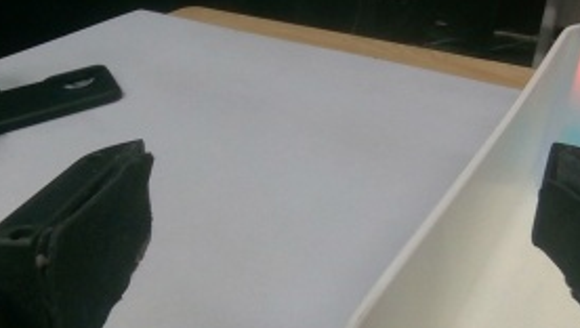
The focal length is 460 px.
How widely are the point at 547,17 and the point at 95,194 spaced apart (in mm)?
1722

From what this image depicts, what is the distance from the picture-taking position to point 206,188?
0.318m

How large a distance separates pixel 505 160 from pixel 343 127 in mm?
177

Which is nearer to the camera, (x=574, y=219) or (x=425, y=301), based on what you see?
(x=574, y=219)

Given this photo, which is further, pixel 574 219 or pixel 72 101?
pixel 72 101

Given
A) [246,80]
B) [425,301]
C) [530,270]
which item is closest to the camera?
[425,301]

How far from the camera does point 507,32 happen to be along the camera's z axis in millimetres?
2001

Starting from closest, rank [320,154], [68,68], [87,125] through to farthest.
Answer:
[320,154]
[87,125]
[68,68]

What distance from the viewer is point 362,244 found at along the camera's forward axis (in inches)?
10.46

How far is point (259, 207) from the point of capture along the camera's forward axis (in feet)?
0.982

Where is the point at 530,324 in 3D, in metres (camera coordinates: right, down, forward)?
(0.113, 0.075, 0.215)

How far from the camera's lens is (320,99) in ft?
1.339

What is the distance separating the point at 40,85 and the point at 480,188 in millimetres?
434

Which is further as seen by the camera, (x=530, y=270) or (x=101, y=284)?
(x=530, y=270)

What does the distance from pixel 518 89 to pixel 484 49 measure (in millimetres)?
1490

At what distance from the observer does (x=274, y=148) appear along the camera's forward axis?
352mm

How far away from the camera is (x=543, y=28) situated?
149.1cm

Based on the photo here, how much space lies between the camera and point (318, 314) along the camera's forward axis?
0.231 m

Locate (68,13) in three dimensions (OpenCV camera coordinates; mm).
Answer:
(-573, -390, 1162)

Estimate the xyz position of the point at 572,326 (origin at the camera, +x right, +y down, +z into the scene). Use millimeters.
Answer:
(131, 75, 212)

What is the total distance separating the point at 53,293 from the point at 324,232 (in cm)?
22.0

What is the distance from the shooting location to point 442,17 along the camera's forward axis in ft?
6.579

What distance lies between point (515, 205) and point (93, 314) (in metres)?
0.243
